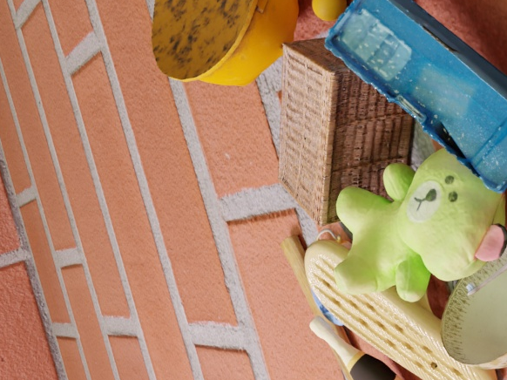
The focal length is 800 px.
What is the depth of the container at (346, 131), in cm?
89.9
